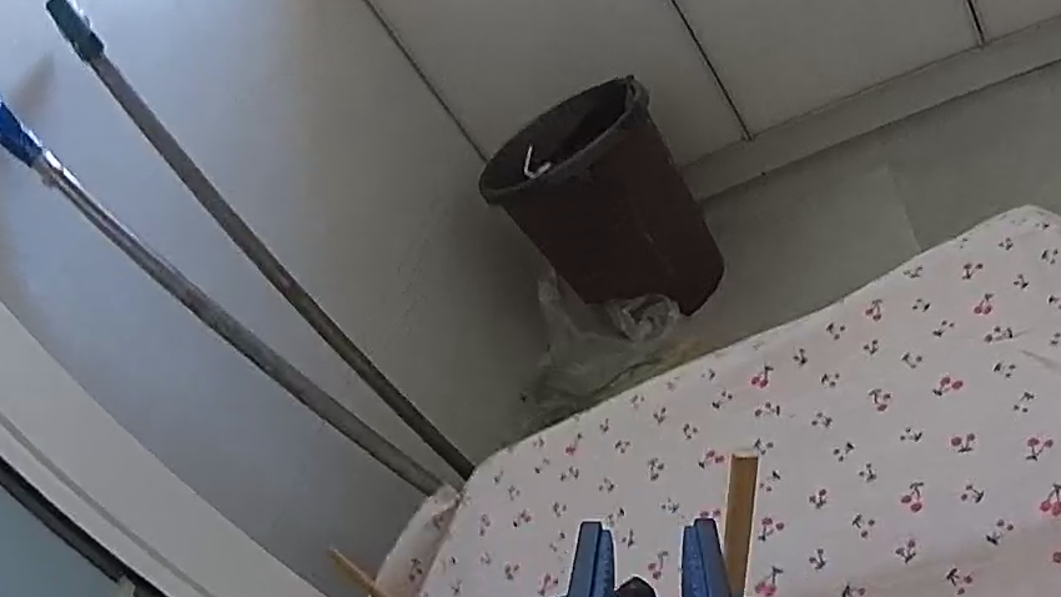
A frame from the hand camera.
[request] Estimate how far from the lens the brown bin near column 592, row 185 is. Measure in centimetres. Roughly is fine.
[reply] From where the picture was taken, the brown bin near column 592, row 185 is about 92 cm away.
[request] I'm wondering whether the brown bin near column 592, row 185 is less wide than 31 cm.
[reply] Yes
